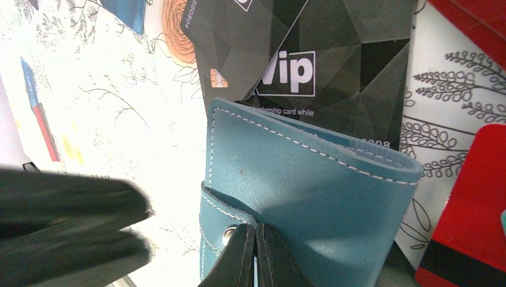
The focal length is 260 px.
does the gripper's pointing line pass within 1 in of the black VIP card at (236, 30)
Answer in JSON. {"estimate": false}
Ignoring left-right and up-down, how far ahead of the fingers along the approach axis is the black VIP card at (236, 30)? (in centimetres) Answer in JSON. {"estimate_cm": 4.0}
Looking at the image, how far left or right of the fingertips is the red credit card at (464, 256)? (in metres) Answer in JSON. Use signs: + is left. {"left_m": -0.056}
